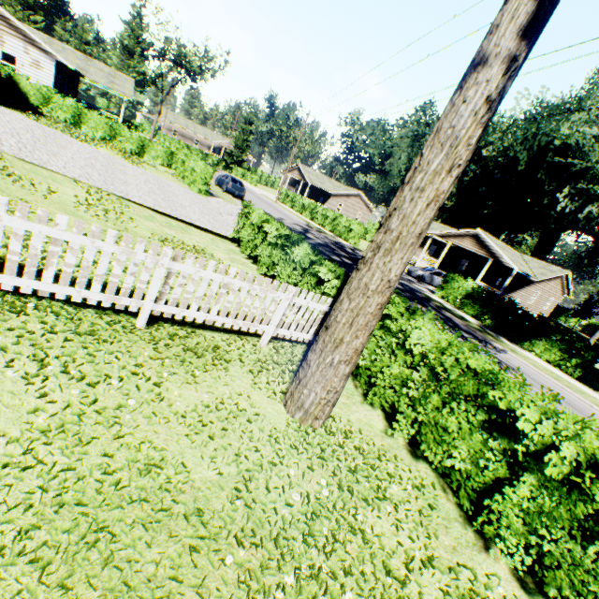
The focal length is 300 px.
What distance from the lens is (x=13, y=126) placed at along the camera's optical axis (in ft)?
41.4

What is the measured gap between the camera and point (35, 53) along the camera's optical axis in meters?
22.6

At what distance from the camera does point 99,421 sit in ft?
10.7

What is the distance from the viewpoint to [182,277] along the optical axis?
5023mm

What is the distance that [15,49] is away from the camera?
22.1 meters

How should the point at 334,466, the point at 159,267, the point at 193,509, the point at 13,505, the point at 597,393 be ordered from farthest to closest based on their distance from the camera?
the point at 597,393
the point at 159,267
the point at 334,466
the point at 193,509
the point at 13,505

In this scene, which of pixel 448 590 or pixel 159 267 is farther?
pixel 159 267

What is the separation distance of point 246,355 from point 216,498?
9.61ft

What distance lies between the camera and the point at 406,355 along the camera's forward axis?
5.59 meters

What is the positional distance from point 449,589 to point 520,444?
196 centimetres

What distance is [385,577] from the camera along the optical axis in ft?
10.8

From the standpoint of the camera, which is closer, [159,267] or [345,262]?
[159,267]

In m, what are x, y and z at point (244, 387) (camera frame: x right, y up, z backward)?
(-0.92, -1.49, -5.05)

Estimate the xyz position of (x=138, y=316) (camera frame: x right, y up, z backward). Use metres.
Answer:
(-2.69, -0.29, -5.03)

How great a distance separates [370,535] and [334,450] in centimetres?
116

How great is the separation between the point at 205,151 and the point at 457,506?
83221 millimetres

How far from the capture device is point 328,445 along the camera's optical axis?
466 cm

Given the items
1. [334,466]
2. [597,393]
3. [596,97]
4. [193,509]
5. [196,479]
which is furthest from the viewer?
[596,97]

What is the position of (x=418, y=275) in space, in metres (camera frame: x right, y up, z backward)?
(10.98, 2.20, -27.55)

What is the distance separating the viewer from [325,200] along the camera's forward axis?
52875mm

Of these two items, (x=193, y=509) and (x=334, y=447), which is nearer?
(x=193, y=509)

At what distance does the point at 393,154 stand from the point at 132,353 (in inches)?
3464

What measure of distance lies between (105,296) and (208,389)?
6.98ft
